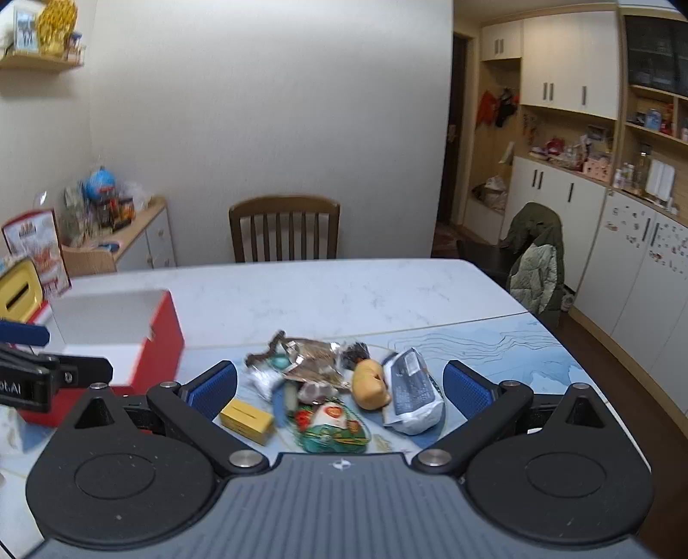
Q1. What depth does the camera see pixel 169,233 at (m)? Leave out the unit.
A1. 1.24

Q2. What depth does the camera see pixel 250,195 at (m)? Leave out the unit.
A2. 1.29

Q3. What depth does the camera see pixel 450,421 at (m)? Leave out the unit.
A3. 0.39

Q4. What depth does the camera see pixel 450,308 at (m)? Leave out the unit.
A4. 0.62

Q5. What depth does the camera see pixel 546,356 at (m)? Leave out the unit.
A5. 0.49

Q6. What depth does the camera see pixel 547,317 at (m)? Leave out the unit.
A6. 1.41

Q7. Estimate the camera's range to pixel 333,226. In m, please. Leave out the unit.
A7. 1.28

